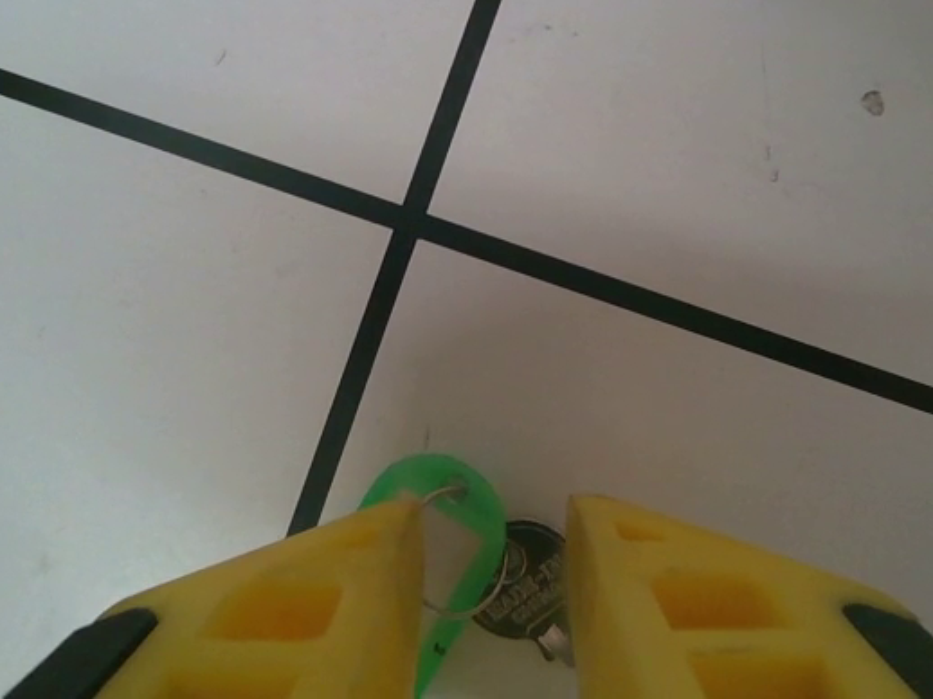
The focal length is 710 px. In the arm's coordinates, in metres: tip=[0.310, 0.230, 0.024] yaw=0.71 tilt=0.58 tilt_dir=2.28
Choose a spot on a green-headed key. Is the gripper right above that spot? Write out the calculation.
Green-headed key: at (440, 534)
Spot straight below the gripper: (494, 516)
Offset right in the picture ≈ -0.008 m
Offset up in the picture ≈ -0.003 m
Picture right, in the arm's axes = (cos(yaw), sin(yaw)) = (cos(0.71), sin(0.71)) = (0.758, 0.652)
Picture up, in the arm's axes = (-sin(yaw), cos(yaw)) = (-0.652, 0.758)
Move = offset right · picture right + offset up · picture up = -0.008 · (0.758, 0.652) + (-0.003) · (-0.652, 0.758) = (-0.004, -0.007) m
Target = tip + move = (0.310, 0.230) + (-0.004, -0.007) = (0.306, 0.223) m
Distance to move = √((-0.004)² + (-0.007)²) = 0.008 m
Lined up (within 0.02 m)? 0.008 < 0.02, so yes
